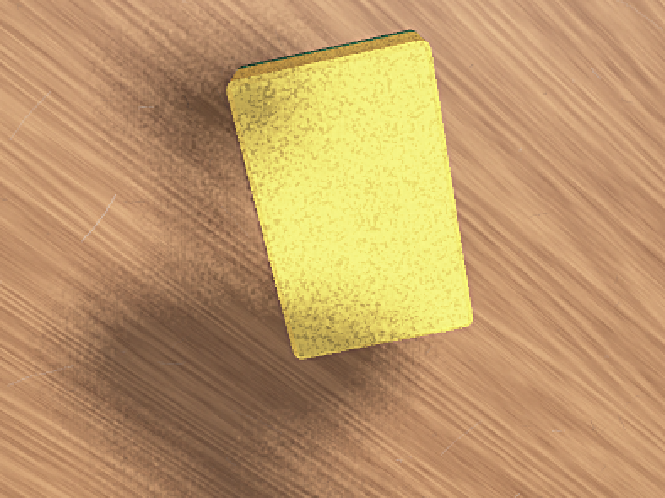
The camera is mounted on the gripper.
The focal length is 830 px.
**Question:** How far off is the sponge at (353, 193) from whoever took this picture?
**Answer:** 0.286 meters or so.

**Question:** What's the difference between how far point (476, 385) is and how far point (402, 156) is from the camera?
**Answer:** My estimate is 0.072 meters.

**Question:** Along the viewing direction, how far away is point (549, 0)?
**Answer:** About 0.301 meters.

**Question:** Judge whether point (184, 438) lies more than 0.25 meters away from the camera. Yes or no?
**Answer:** Yes

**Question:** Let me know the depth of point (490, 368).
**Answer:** About 0.351 meters.

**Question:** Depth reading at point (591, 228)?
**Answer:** Its depth is about 0.330 meters.

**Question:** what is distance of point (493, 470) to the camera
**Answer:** Close to 0.369 meters.

